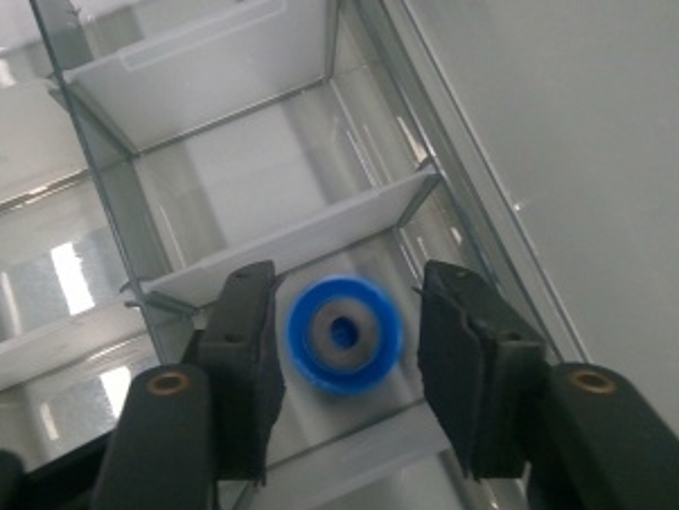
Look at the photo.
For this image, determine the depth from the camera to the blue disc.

about 97 mm

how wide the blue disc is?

about 23 mm

